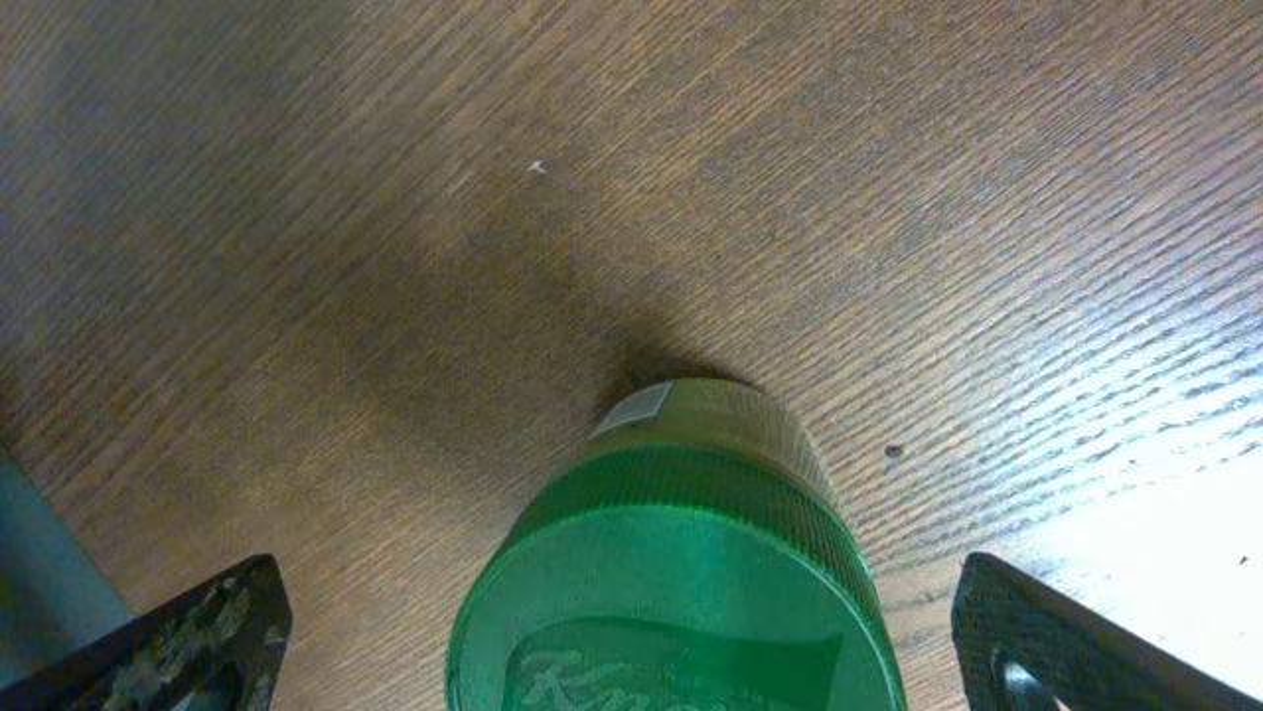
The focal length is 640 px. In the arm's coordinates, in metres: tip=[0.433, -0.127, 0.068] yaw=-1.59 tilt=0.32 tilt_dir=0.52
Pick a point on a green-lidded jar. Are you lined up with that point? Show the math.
Green-lidded jar: at (673, 595)
Spot straight below the gripper: (624, 588)
Offset right in the picture: about 0.008 m
Offset up in the picture: about 0.002 m
Picture right, in the arm's axes = (cos(yaw), sin(yaw)) = (cos(-1.59), sin(-1.59)) = (-0.019, -1.000)
Picture up, in the arm's axes = (-sin(yaw), cos(yaw)) = (1.000, -0.019)
Move = offset right * picture right + offset up * picture up = 0.008 * (-0.019, -1.000) + 0.002 * (1.000, -0.019) = (0.002, -0.008) m
Target = tip + move = (0.433, -0.127) + (0.002, -0.008) = (0.435, -0.135) m
Length of the move = sqrt(0.002^2 + (-0.008)^2) = 0.008 m
Lined up (within 0.02 m)? 0.008 < 0.02, so yes
